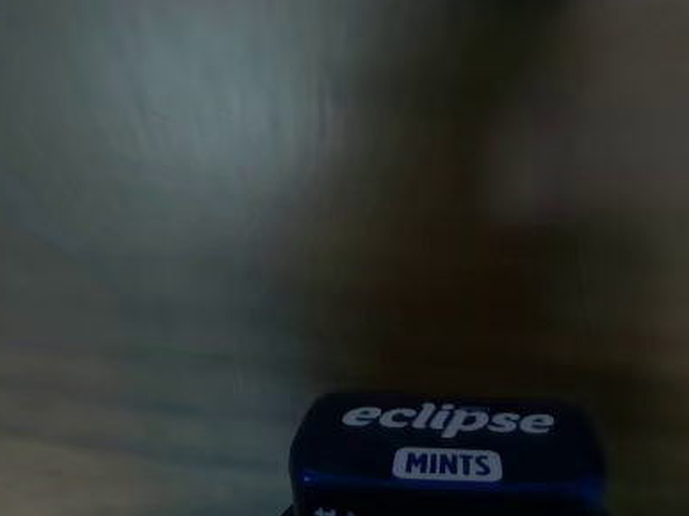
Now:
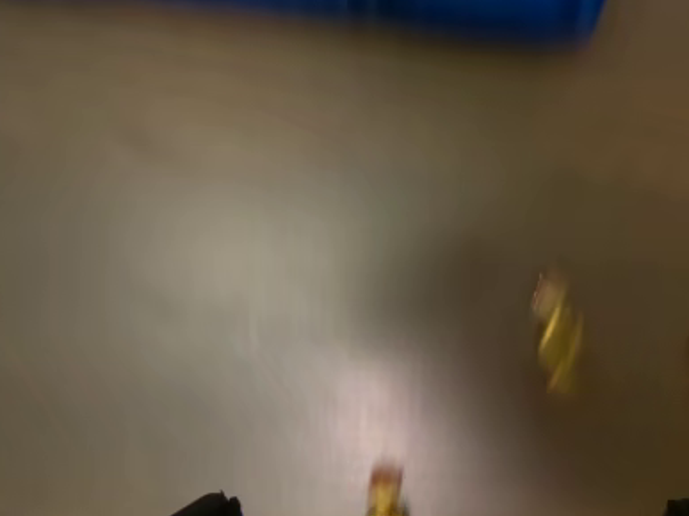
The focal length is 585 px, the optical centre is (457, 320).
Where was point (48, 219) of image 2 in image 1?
out of view
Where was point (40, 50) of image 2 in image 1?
out of view
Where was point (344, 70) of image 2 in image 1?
out of view
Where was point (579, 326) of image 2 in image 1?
out of view
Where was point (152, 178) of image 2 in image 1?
out of view
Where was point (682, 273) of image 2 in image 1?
out of view
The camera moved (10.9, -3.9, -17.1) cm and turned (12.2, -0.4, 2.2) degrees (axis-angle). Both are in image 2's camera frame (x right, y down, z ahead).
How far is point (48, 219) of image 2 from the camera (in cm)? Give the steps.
Match in image 1: out of view, so can't triangulate
Depth by eye ~ 26.8 cm
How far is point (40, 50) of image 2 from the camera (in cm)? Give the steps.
Match in image 1: out of view, so can't triangulate
Depth by eye ~ 26.3 cm
